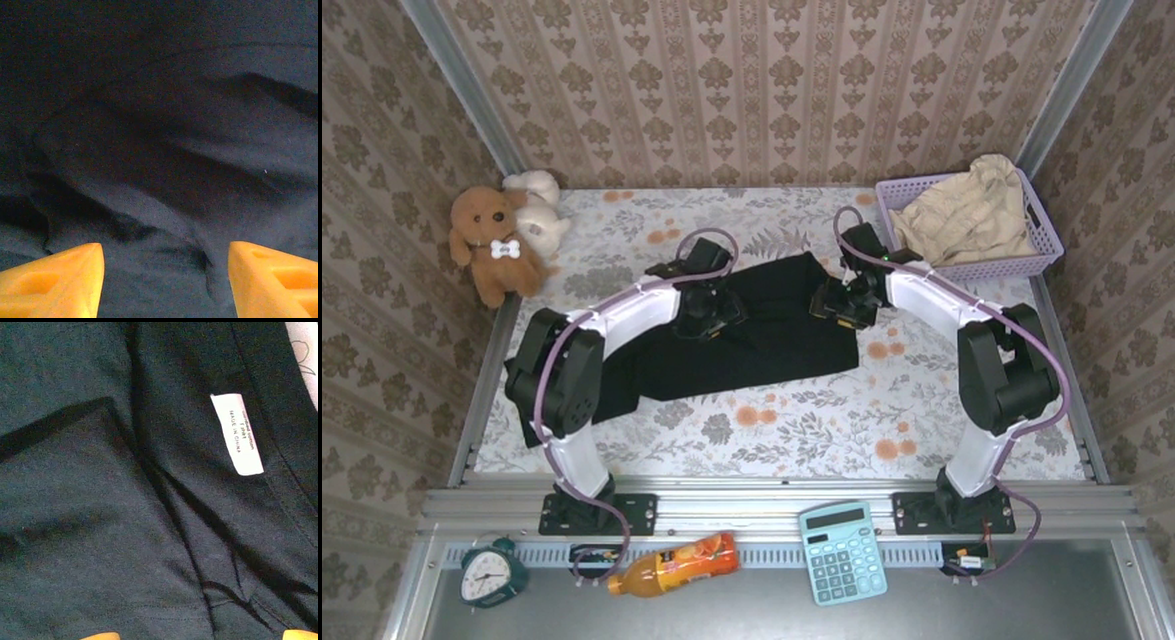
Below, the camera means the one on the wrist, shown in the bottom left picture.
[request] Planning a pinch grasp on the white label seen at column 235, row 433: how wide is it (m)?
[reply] 0.011 m
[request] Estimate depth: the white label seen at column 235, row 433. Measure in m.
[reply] 0.125 m
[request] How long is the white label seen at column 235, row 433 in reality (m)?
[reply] 0.032 m
